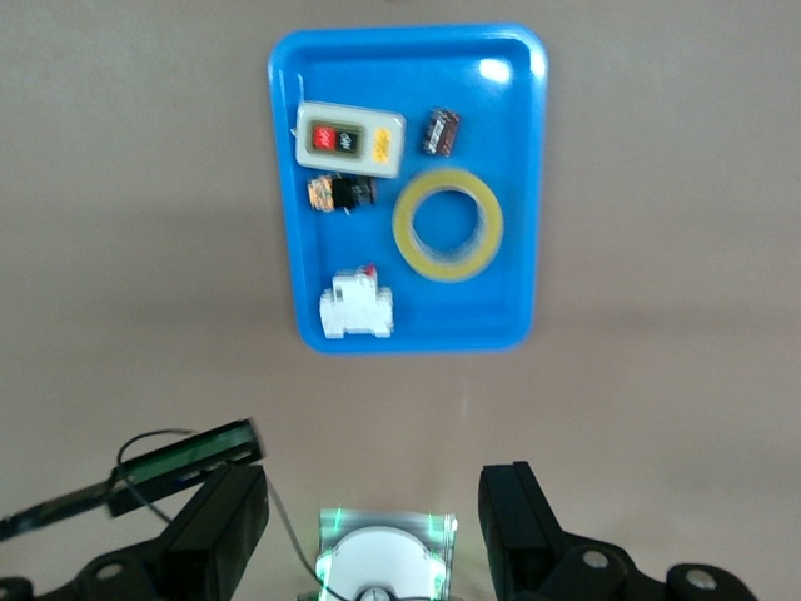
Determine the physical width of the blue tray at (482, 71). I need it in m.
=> The blue tray at (482, 71): about 0.262 m.
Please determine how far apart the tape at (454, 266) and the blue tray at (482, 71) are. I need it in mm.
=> roughly 194 mm
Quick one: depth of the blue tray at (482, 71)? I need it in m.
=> About 0.480 m from the camera.
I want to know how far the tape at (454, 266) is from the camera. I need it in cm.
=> It's roughly 50.8 cm from the lens.
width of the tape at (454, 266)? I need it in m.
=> 0.109 m or so.
